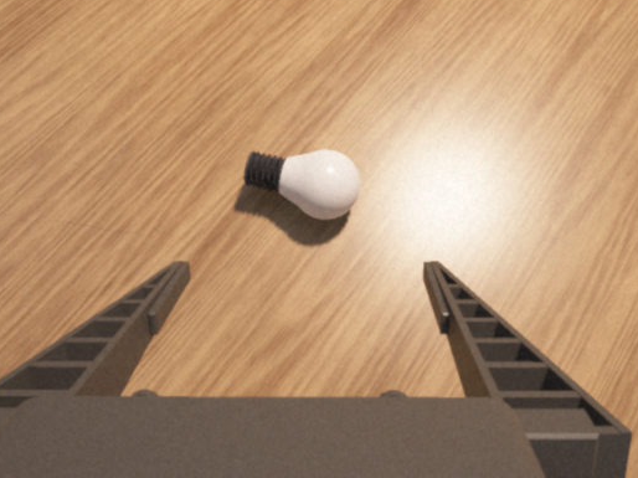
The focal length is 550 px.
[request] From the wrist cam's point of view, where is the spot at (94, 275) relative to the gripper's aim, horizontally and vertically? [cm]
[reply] left 10.1 / down 4.1
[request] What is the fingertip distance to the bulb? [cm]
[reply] 8.7
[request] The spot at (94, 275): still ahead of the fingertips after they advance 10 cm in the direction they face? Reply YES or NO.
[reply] NO
